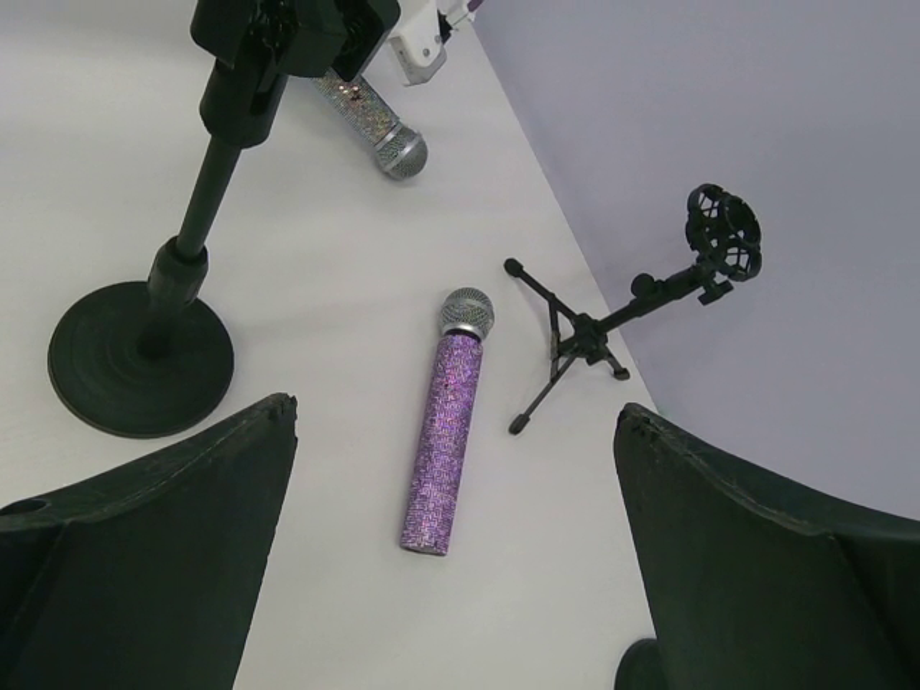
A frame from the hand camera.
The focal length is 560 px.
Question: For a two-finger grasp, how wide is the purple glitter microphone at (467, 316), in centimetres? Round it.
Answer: 4 cm

